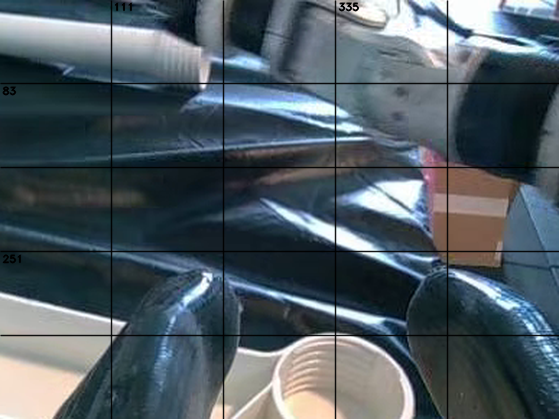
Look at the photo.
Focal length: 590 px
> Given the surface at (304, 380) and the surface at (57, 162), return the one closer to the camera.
the surface at (304, 380)
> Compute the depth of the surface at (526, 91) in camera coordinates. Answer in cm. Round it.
25 centimetres
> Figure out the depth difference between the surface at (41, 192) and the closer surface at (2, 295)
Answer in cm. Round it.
10 centimetres
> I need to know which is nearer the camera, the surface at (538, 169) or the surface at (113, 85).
the surface at (538, 169)
